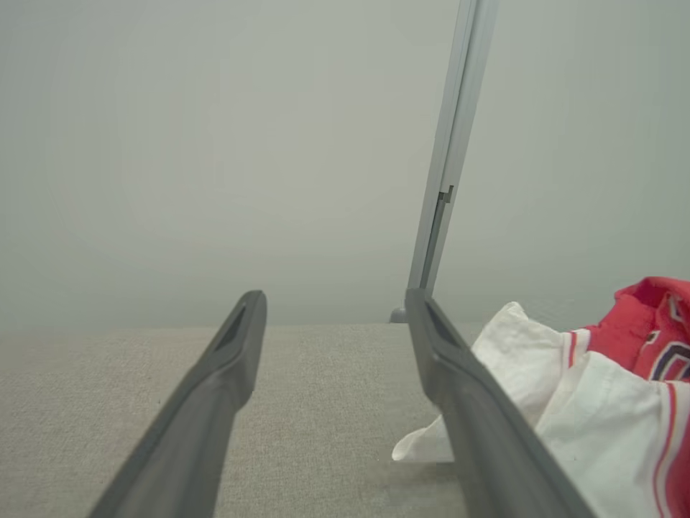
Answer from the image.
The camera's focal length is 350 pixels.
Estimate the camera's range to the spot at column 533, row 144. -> 692 mm.
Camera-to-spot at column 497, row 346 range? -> 230 mm.
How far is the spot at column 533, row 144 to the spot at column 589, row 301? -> 445 mm.
